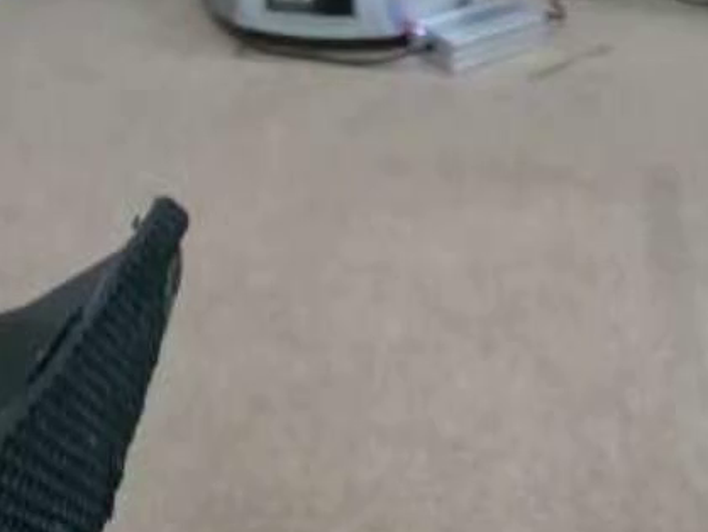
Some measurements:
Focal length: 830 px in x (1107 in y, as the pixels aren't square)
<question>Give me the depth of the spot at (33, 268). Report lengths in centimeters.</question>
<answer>Maybe 105.9 centimeters.</answer>
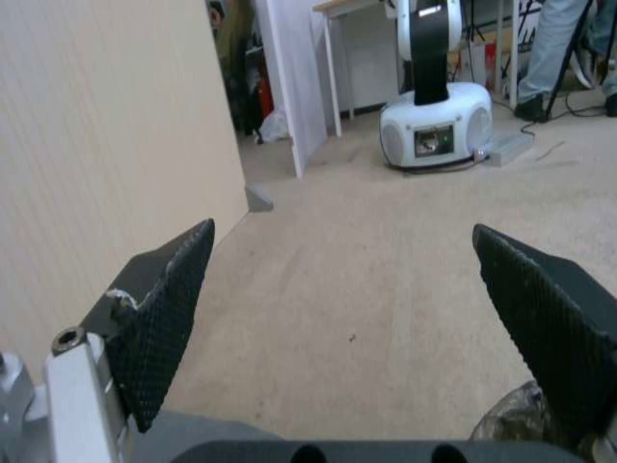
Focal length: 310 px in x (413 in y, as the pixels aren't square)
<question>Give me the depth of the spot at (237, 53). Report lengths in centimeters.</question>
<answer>Maybe 285.1 centimeters.</answer>
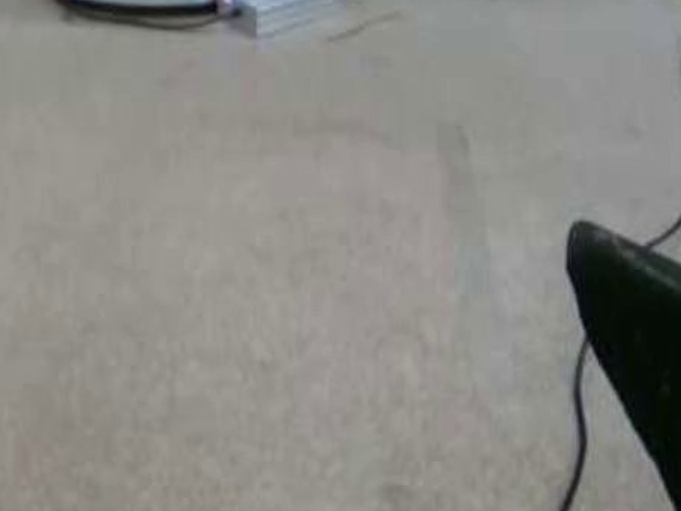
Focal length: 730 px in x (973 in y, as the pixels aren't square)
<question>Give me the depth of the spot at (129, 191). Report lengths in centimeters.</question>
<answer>Maybe 99.0 centimeters.</answer>
